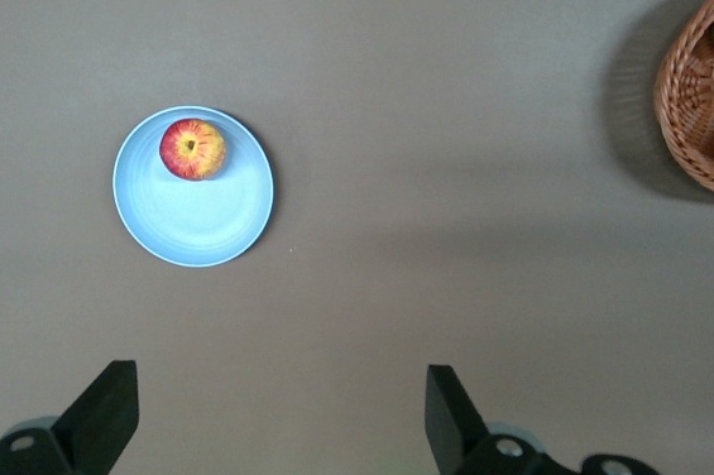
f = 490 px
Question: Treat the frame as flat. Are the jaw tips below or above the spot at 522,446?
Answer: above

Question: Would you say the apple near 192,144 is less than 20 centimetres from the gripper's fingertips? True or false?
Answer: false

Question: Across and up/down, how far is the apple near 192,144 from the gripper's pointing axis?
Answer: left by 12.7 centimetres, then up by 9.9 centimetres

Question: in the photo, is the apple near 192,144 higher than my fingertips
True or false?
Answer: true

